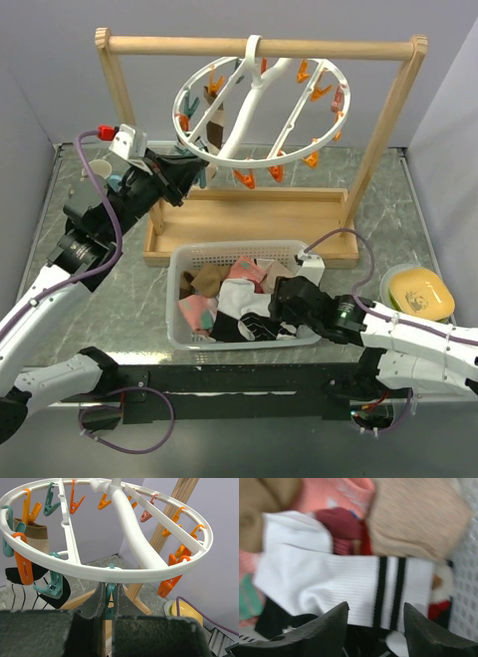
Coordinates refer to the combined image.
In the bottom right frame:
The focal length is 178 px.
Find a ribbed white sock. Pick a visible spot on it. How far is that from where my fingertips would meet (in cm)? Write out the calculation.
Where the fingertips would meet: pixel (374, 607), depth ≈ 14.9 cm
Ribbed white sock: pixel (346, 586), depth ≈ 17.1 cm
Forward = object depth - fingertip depth = 17.1 - 14.9 = 2.2 cm
Right of the fingertips ≈ -2.8 cm
Down from the fingertips ≈ -1.7 cm
Straight-line distance = √(forward² + right² + down²) = √(2.2² + (-2.8)² + (-1.7)²) = 3.9 cm
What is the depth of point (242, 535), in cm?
19.6
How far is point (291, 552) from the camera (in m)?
0.165
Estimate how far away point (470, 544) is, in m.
0.133
